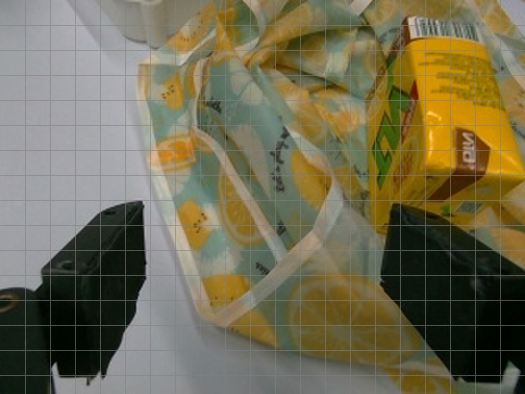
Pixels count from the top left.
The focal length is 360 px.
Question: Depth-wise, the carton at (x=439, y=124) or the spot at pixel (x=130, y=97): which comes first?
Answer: carton at (x=439, y=124)

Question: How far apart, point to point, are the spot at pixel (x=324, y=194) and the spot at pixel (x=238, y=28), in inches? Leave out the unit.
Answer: 5

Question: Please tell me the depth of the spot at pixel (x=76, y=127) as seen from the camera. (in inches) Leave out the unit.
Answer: 9

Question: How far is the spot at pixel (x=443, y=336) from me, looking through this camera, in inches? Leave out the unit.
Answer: 3

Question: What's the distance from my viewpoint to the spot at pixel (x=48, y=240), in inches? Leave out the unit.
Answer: 7

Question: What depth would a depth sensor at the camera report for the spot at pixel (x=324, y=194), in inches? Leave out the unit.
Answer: 6

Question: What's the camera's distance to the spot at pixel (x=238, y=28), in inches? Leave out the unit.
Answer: 8

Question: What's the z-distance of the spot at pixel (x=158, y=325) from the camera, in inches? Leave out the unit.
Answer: 7

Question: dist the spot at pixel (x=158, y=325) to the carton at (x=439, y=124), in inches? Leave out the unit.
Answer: 6

